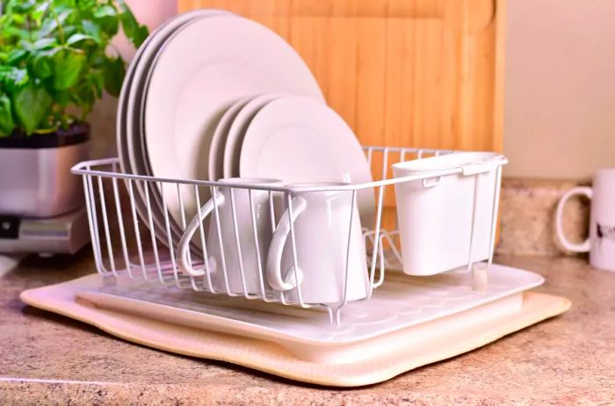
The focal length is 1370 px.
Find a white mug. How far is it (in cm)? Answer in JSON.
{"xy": [319, 248], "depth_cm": 127.7}
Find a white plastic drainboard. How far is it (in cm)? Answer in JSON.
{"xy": [357, 314], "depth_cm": 135.6}
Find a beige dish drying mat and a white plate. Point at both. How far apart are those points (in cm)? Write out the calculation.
Beige dish drying mat: pixel (284, 358), depth ≈ 129.0 cm
White plate: pixel (135, 120), depth ≈ 144.7 cm
Difference across the image ≈ 28.3 cm
Depth difference = 144.7 − 129.0 = 15.7 cm
Straight-line distance = √(difference across the image² + depth difference²) = √(28.3² + 15.7²) = 32.4 cm
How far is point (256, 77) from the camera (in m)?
1.568
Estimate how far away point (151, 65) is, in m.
1.445
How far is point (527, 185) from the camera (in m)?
1.811
